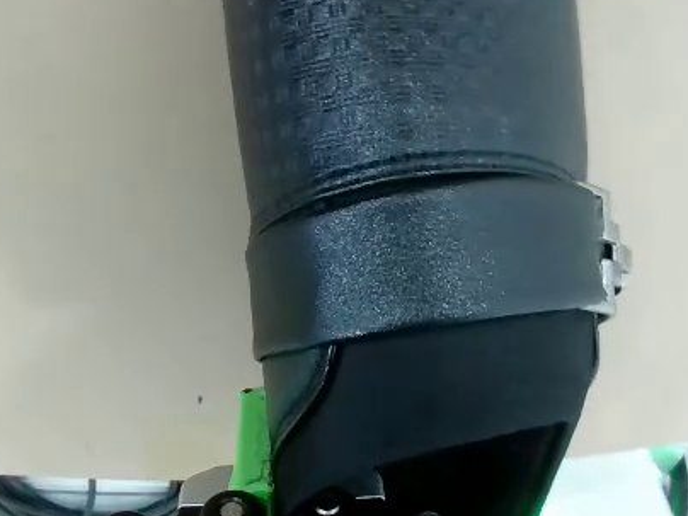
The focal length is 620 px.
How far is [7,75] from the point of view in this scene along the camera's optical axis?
0.478 ft

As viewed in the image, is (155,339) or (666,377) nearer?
(155,339)

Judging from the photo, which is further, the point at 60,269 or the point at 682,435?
the point at 682,435

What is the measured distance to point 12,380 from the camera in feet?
0.66

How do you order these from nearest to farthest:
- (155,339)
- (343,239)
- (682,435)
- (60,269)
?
(343,239) < (60,269) < (155,339) < (682,435)

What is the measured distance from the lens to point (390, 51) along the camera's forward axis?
0.09 meters

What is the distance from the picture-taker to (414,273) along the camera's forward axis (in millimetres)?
89

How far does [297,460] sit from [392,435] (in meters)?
0.02

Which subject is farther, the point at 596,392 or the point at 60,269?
the point at 596,392

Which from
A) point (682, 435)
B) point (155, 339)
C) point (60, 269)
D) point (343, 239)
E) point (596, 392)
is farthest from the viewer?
point (682, 435)

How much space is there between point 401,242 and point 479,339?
0.02 meters

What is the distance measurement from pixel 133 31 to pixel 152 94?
1.8 cm

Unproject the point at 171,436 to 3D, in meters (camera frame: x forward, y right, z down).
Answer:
(0.231, -0.068, 0.071)

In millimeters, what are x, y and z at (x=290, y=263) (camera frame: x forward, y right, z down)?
(97, -8, 1)

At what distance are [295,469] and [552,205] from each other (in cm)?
6.1

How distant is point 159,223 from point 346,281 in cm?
10.5

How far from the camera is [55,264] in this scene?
180 mm

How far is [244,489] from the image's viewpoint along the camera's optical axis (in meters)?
0.11

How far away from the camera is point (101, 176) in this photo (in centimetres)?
16.8

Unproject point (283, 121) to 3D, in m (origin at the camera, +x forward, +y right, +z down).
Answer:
(0.098, -0.010, -0.022)

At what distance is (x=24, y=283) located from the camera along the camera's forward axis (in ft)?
0.60

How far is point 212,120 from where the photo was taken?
0.542 feet
